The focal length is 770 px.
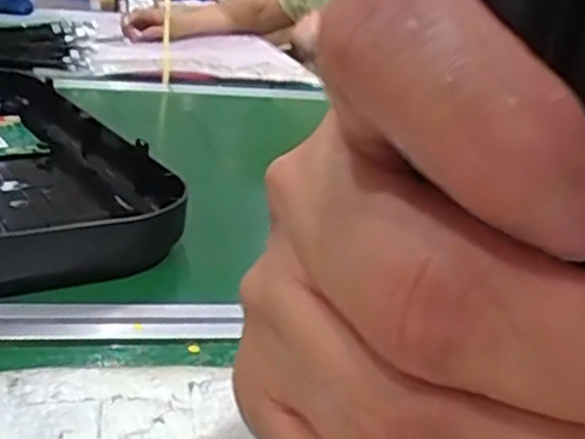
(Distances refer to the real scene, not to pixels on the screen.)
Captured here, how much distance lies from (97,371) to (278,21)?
1.310m

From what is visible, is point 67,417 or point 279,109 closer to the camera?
point 67,417

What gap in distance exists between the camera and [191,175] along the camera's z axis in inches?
45.83

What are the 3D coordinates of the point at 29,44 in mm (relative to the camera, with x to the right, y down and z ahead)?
(-381, -255, 1084)

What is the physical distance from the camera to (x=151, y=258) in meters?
0.505

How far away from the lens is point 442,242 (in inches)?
3.77

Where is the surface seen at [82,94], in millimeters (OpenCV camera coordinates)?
(-284, -169, 1018)

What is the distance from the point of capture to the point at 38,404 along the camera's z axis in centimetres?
34.3

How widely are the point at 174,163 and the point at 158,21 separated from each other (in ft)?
1.118

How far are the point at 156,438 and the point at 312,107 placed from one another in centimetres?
90.9

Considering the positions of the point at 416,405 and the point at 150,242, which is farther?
the point at 150,242

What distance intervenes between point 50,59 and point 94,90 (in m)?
0.094

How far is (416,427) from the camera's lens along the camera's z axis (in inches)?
3.86

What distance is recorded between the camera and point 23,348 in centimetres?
40.1

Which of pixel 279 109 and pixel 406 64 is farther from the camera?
pixel 279 109

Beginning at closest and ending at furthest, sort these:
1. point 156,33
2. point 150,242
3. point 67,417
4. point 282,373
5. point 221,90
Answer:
1. point 282,373
2. point 67,417
3. point 150,242
4. point 221,90
5. point 156,33

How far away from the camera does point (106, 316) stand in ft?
1.441

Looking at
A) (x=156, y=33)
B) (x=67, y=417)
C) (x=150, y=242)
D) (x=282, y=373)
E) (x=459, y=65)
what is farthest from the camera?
(x=156, y=33)

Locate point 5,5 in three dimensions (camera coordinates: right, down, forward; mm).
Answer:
(-595, -444, 1545)

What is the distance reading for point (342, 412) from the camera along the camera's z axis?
106mm

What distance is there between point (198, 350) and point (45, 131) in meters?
0.414

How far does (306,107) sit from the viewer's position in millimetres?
1195

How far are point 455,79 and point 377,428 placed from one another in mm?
45
